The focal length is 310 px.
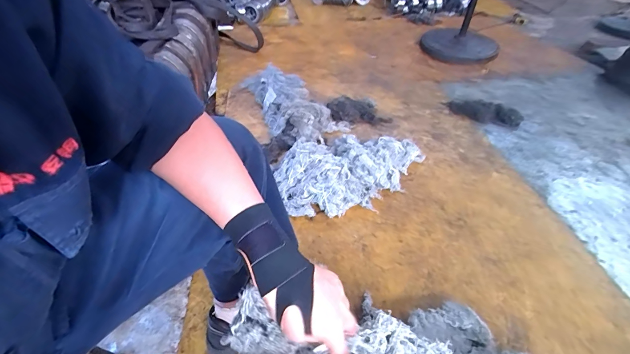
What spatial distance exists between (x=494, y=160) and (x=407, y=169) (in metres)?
0.30

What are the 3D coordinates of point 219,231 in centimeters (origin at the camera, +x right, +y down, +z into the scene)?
(-12.5, 7.1, 40.9)

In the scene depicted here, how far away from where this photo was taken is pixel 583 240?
824 mm

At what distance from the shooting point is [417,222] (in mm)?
912

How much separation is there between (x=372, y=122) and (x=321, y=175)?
1.506ft

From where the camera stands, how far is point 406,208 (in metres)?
0.95

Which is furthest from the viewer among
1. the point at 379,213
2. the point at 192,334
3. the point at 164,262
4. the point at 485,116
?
the point at 485,116

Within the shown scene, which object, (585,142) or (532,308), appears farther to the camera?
(585,142)

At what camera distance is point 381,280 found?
0.78m

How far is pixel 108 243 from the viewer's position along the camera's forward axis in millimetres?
359

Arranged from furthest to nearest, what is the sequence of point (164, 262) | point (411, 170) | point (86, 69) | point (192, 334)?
point (411, 170) → point (192, 334) → point (164, 262) → point (86, 69)

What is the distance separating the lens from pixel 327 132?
1.22 metres

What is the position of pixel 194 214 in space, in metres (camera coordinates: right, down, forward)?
(-0.151, 0.047, 0.394)

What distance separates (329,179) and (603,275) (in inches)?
28.16

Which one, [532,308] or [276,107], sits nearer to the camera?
[532,308]

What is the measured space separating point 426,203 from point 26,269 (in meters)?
0.92

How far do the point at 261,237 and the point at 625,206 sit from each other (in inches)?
44.98

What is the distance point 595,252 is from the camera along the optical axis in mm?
800

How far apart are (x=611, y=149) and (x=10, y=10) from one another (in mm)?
1537

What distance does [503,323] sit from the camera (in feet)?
2.29

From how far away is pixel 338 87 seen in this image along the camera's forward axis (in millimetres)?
1456

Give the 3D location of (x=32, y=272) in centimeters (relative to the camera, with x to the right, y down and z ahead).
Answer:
(-20.9, 7.1, 23.2)

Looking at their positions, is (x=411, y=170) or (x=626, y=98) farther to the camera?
(x=626, y=98)
